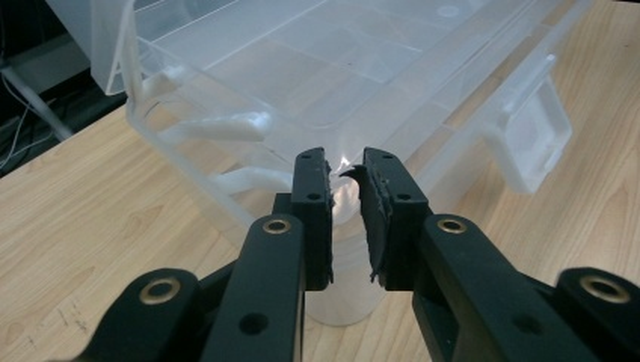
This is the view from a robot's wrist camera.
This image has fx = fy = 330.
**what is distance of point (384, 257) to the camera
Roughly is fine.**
84 mm from the camera.

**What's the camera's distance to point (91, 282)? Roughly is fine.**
Looks like 239 mm.

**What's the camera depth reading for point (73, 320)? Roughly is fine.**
222 mm from the camera.

